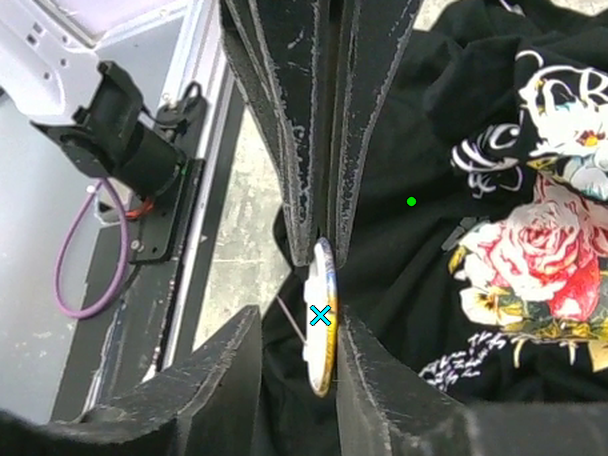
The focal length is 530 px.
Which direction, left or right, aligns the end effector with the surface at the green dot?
right
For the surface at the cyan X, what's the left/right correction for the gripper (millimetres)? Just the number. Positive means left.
-7
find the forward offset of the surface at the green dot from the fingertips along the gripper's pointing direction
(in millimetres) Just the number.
196
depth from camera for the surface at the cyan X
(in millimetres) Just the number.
134
